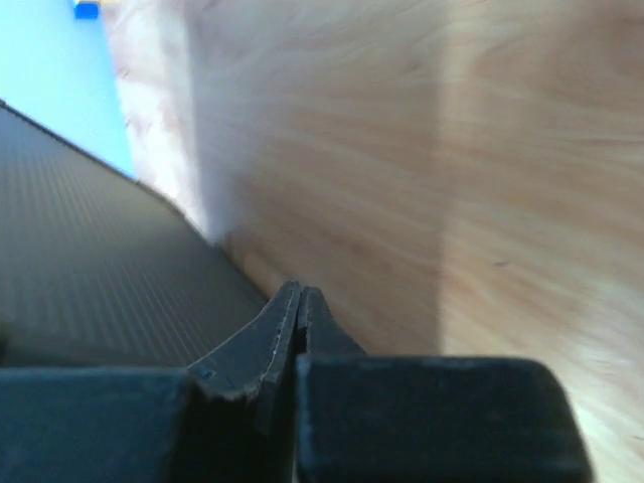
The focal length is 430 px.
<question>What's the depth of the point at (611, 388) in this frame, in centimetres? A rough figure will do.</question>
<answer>13 centimetres.</answer>
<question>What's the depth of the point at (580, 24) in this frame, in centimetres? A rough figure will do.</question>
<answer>11 centimetres.</answer>
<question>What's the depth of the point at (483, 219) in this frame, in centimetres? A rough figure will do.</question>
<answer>15 centimetres.</answer>
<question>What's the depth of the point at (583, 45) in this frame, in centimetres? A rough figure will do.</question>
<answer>11 centimetres.</answer>
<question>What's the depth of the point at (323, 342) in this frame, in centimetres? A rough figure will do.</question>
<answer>9 centimetres.</answer>
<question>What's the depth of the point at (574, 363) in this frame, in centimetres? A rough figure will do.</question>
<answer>14 centimetres.</answer>
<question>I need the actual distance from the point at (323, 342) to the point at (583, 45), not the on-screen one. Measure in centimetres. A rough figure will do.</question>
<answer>10 centimetres.</answer>
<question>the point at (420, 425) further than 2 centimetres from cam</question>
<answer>Yes.</answer>
